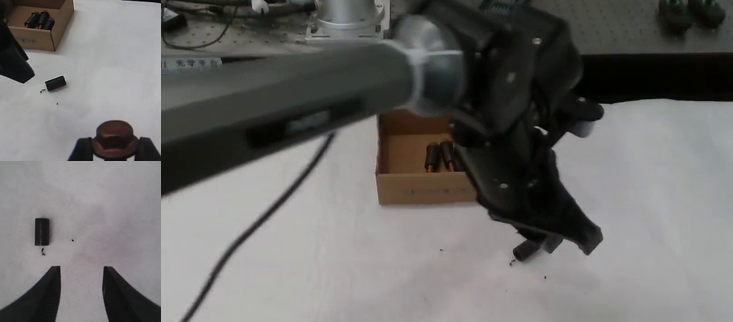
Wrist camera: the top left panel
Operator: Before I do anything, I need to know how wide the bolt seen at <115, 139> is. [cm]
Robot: 1.8 centimetres
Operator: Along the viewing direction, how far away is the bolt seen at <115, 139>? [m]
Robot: 0.104 metres
